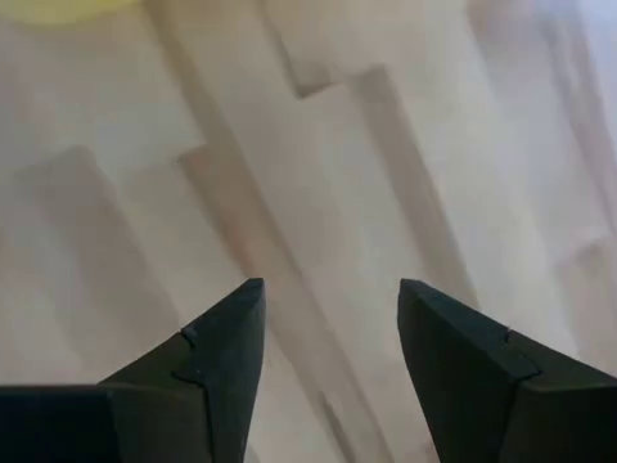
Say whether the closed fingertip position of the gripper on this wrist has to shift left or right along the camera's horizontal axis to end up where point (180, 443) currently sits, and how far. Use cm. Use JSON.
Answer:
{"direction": "left", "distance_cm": 2.3}

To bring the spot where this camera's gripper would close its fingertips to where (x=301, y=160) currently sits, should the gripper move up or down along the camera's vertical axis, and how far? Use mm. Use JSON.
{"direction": "up", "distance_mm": 50}

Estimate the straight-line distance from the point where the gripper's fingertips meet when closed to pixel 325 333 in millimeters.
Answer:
92

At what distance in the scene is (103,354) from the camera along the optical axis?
0.176 m

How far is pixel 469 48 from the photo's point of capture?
194mm

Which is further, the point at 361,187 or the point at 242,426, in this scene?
the point at 361,187

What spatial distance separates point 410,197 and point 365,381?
91 millimetres

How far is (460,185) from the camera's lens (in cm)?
20.2

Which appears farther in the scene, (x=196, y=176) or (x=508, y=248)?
(x=508, y=248)

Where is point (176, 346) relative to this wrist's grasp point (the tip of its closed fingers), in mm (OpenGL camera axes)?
(-30, -1, 41)

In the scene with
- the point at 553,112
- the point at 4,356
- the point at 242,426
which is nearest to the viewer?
the point at 242,426

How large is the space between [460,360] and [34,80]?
6.91 inches

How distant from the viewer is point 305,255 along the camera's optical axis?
19.0 centimetres

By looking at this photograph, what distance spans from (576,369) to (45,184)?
180 mm

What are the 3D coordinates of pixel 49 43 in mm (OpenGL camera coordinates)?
(-99, 72, -156)

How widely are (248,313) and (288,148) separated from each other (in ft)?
0.366

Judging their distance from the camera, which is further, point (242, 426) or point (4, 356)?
point (4, 356)

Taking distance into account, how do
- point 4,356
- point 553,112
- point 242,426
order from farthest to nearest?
1. point 553,112
2. point 4,356
3. point 242,426

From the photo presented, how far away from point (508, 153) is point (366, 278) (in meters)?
0.092

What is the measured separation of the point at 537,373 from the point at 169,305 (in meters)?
0.150

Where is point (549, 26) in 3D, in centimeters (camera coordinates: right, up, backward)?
(11.6, 9.8, -20.2)

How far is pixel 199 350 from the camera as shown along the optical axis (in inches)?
2.64

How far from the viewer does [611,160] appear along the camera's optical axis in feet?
0.718

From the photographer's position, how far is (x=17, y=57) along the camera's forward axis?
155 millimetres

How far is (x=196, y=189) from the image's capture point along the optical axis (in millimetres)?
176

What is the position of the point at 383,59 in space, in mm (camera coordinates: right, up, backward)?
(33, 76, -186)

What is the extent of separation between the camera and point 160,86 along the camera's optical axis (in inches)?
6.58
